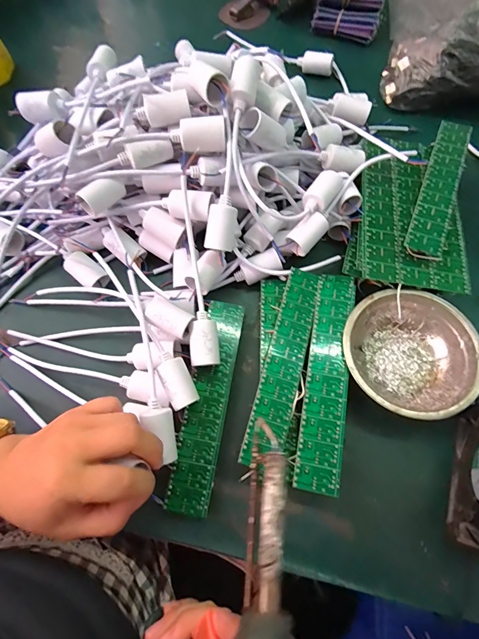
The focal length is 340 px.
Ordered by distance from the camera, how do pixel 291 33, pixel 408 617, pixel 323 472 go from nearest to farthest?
1. pixel 323 472
2. pixel 291 33
3. pixel 408 617

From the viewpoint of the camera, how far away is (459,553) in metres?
0.299

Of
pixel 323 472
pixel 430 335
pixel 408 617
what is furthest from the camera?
pixel 408 617

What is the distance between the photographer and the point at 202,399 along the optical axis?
1.094ft

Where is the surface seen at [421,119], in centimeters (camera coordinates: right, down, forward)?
(27.6, -30.3, 51.5)

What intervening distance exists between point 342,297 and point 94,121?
0.315 m

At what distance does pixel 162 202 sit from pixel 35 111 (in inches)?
7.36

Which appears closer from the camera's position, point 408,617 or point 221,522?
point 221,522

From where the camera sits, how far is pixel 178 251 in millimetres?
378

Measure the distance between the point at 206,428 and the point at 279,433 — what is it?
0.230 feet

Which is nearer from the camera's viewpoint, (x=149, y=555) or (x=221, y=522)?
(x=221, y=522)

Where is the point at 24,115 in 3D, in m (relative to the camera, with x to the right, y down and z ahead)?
(-0.244, -0.231, 0.386)

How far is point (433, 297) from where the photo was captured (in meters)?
0.350

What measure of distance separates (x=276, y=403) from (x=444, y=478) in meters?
0.177

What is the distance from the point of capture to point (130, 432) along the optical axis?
239mm

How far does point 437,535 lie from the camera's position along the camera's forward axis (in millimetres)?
309

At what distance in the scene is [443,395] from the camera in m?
0.330

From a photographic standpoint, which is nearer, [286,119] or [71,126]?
[71,126]

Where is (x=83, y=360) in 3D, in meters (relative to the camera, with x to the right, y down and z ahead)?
(-0.164, 0.043, 0.357)

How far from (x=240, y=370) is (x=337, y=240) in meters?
0.196

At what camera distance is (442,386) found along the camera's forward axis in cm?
34.0

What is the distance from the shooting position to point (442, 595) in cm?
28.5

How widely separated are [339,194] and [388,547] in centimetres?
35.1
